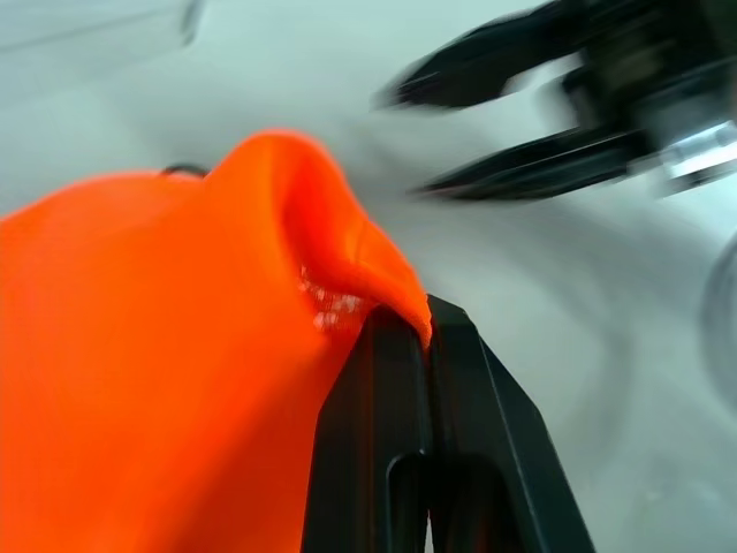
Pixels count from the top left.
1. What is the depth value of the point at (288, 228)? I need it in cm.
9.9 cm
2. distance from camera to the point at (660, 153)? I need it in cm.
14.5 cm
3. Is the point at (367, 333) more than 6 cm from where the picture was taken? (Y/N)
Y
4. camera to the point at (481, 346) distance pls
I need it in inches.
2.8 in
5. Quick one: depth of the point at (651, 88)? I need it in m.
0.136 m
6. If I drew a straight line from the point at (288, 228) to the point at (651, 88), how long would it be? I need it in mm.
119 mm
